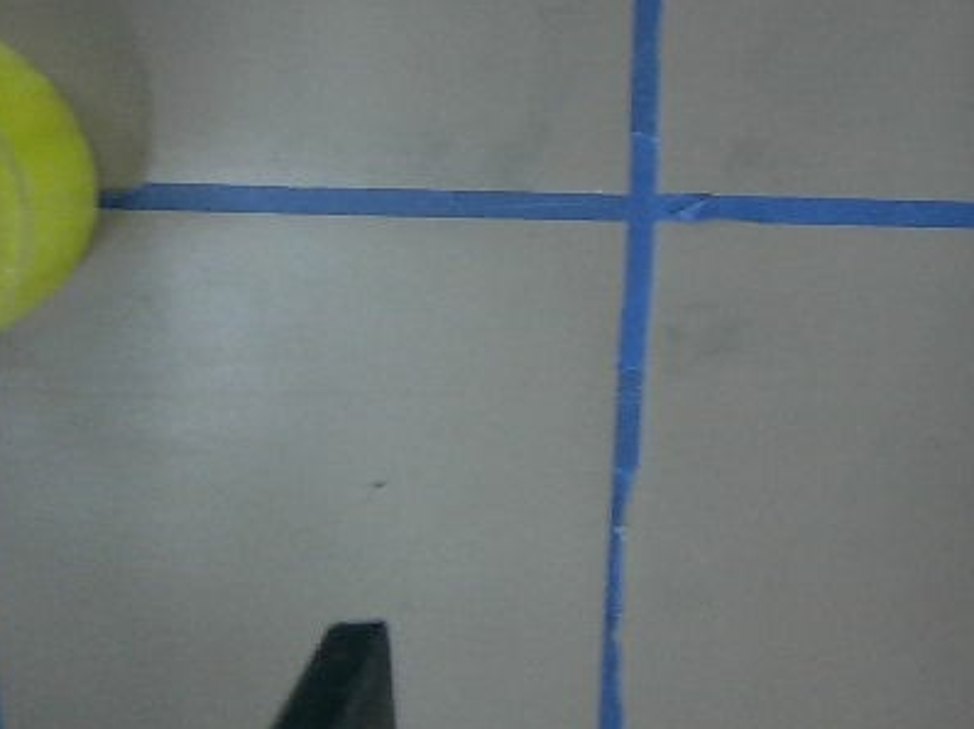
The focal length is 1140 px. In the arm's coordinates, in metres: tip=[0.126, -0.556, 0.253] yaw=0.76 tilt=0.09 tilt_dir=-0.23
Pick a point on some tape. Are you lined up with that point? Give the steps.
Tape: pixel (1, 121)
Spot straight below the gripper: (649, 270)
Gap right in the picture: about -0.200 m
Gap up in the picture: about 0.061 m
Picture right, in the arm's axes = (cos(yaw), sin(yaw)) = (cos(0.76), sin(0.76)) = (0.725, 0.689)
Picture up, in the arm's axes = (-sin(yaw), cos(yaw)) = (-0.689, 0.725)
Move = gap right * picture right + gap up * picture up = -0.200 * (0.725, 0.689) + 0.061 * (-0.689, 0.725) = (-0.187, -0.094) m
Goal = tip + move = (0.126, -0.556) + (-0.187, -0.094) = (-0.061, -0.650) m
Length of the move = sqrt((-0.187)^2 + (-0.094)^2) = 0.209 m
Lined up (within 0.02 m)? 0.209 >= 0.02, so no
